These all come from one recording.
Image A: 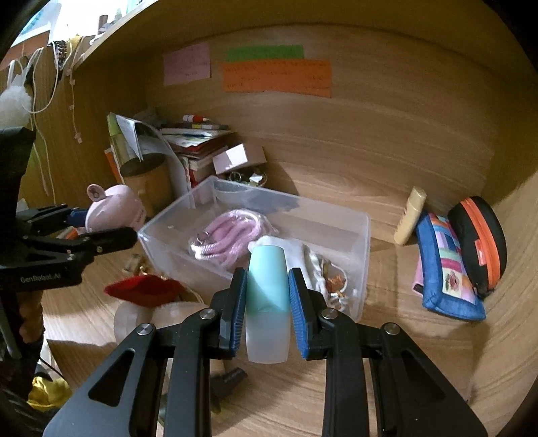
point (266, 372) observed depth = 6.7 inches
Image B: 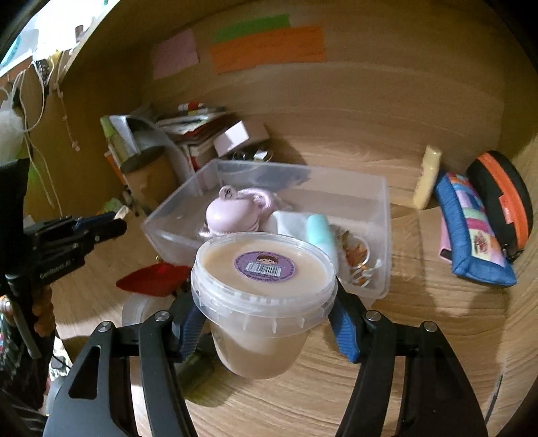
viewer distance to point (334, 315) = 3.5 inches
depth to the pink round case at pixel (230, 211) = 8.7 inches
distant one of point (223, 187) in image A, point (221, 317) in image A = point (223, 187) in image A
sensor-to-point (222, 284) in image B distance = 3.0 inches
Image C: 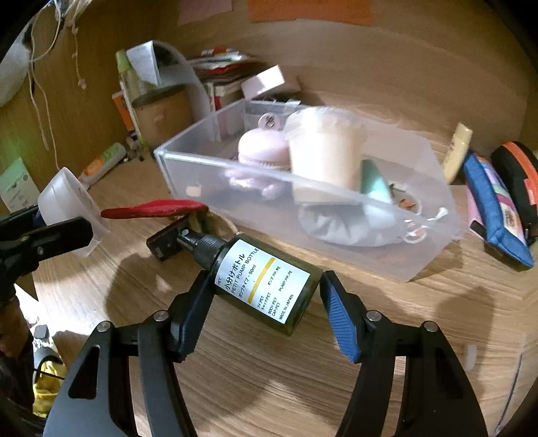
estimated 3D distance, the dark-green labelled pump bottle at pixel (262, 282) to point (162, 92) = 12.0 inches
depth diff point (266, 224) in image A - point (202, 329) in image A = 9.7 inches
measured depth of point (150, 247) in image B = 11.8 inches
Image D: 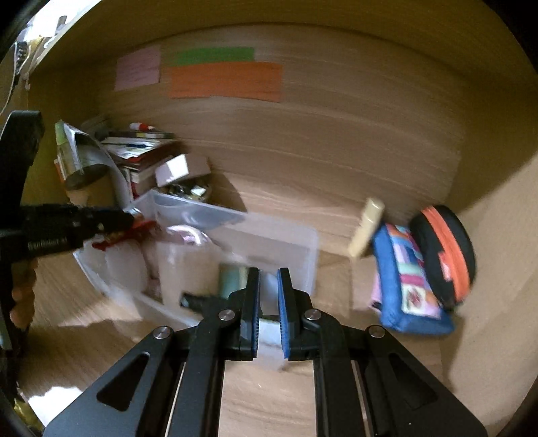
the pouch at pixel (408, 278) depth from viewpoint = 7.9 inches
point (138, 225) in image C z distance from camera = 8.4 inches
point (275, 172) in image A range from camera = 15.8 inches
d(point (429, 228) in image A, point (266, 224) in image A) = 10.2 inches
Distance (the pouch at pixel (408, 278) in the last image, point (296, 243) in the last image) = 6.1 inches
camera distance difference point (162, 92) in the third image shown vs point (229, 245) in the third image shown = 5.0 inches
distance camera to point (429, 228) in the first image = 9.7 inches
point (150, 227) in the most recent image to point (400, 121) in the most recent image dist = 14.2 inches
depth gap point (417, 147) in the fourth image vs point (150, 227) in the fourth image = 1.8 inches
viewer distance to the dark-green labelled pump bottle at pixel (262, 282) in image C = 3.8 inches
